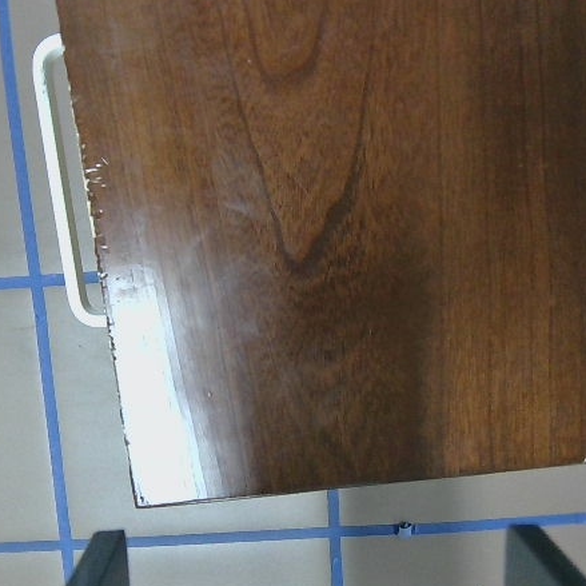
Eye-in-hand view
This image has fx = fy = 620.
The Euclidean distance from the gripper fingertips to the metal handle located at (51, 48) is 12 inches.
